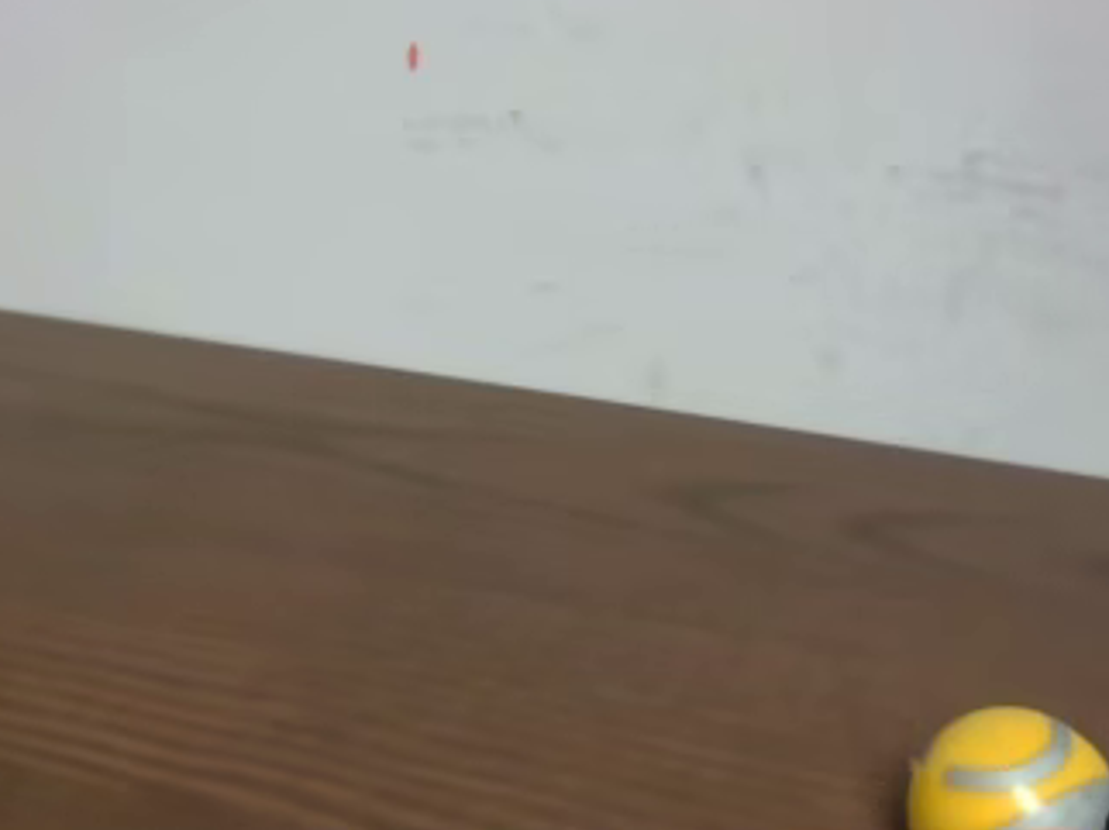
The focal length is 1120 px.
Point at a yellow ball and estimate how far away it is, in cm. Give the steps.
Position in the image: (1007, 773)
Opposite edges: (912, 816), (1102, 754)
Apparent size = sqrt((1102 - 912)^2 + (816 - 754)^2) = 200 px
True size: about 5.5 cm
Depth = focal length * true size / apparent size = 1120 * 5.5 / 200 = 30.8 cm
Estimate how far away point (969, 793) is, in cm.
30.3
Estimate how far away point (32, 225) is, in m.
0.615
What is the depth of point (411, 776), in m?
0.356
